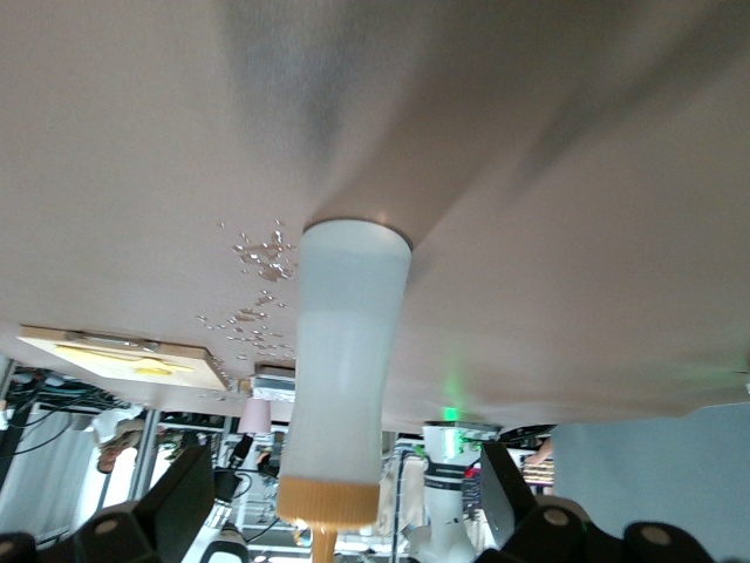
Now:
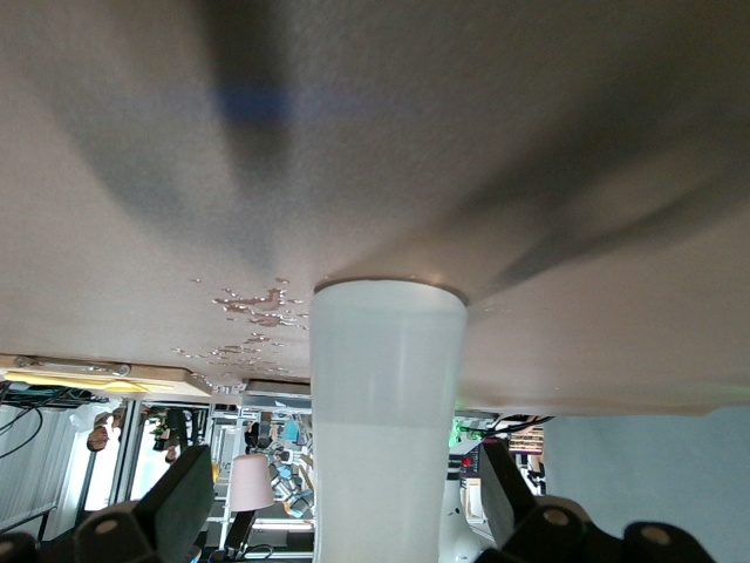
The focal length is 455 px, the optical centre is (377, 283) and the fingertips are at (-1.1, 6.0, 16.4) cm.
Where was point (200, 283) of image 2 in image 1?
[224, 226]
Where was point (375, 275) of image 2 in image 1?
[343, 214]
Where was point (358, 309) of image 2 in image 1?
[331, 249]
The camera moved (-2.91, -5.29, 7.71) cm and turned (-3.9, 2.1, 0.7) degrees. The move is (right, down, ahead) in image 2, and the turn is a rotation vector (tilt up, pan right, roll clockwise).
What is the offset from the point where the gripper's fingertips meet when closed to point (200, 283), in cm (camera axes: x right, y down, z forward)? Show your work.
Same point in image 1: (224, 226)
Lens distortion: small
With the camera's turn undone = (224, 226) rotated by (3.9, -2.1, -0.7) degrees = (203, 195)
Parallax in y = 195 − 283 = -88 px
Pixels from centre = 195 − 283 = -88 px
Depth = (focal length × move down − pixels from centre × move ahead) / parallax = (455 × (-5.29) − (-88) × 7.71) / (-88) = (-2406.95 − (-678.48)) / (-88) = -1728.47 / (-88) = 19.6 cm
Right of the camera = (x − centre x) × depth / focal length = (200 − 377) × 19.6 / 455 = -7.6 cm
Down from the camera = (y − centre y) × depth / focal length = (283 − 283) × 19.6 / 455 = 0.0 cm
From the fingertips = (right, down, depth) − fingertips = (-7.6, 0.0, 19.6) − (-1.1, 6.0, 16.4) = (-6.5, -6.0, 3.2) cm
Between the fingers? no
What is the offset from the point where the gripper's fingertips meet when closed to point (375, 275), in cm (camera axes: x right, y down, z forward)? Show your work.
Same point in image 1: (343, 214)
Lens distortion: small
With the camera's turn undone = (343, 214) rotated by (3.9, -2.1, -0.7) degrees = (325, 182)
Parallax in y = 182 − 275 = -93 px
Pixels from centre = 182 − 283 = -101 px
Depth = (focal length × move down − pixels from centre × move ahead) / parallax = (455 × (-5.29) − (-101) × 7.71) / (-93) = (-2406.95 − (-778.71)) / (-93) = -1628.24 / (-93) = 17.5 cm
Right of the camera = (x − centre x) × depth / focal length = (375 − 377) × 17.5 / 455 = -0.1 cm
Down from the camera = (y − centre y) × depth / focal length = (275 − 283) × 17.5 / 455 = -0.3 cm
From the fingertips = (right, down, depth) − fingertips = (-0.1, -0.3, 17.5) − (-1.1, 6.0, 16.4) = (1.0, -6.3, 1.1) cm
Between the fingers? no
